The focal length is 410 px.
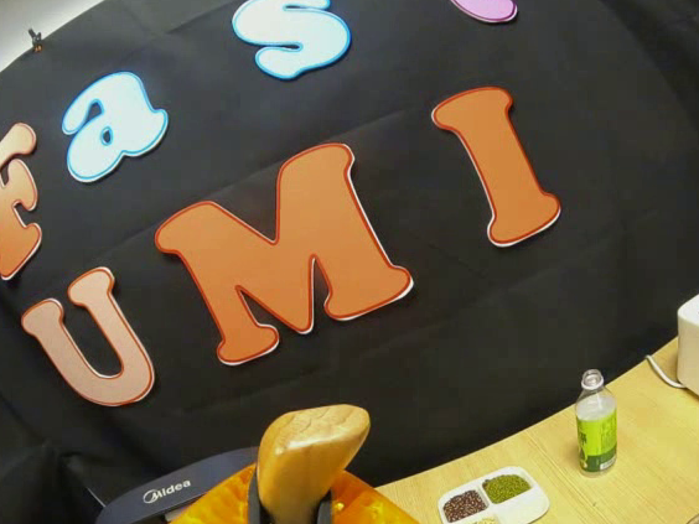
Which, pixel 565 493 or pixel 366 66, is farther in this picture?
pixel 366 66

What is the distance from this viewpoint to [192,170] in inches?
24.44

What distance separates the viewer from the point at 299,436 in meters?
0.099

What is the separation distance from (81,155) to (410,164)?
0.612 meters

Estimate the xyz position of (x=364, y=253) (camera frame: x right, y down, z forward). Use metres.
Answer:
(0.026, -0.016, 0.646)

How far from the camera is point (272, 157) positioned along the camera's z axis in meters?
0.625

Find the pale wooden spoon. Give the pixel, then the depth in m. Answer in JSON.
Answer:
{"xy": [305, 477], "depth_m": 0.098}

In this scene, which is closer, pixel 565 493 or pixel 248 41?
pixel 565 493

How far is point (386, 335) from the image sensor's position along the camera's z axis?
26.31 inches

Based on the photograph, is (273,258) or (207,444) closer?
(273,258)

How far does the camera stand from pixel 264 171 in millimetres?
624

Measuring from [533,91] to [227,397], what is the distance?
2.884 feet

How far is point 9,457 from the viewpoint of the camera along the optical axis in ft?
1.790

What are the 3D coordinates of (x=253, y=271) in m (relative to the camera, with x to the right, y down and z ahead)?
(-0.157, 0.018, 0.636)

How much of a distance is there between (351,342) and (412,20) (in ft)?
2.247

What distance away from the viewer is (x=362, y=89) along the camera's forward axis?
622 mm

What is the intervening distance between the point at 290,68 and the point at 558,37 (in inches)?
22.29

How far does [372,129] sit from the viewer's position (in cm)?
62.9
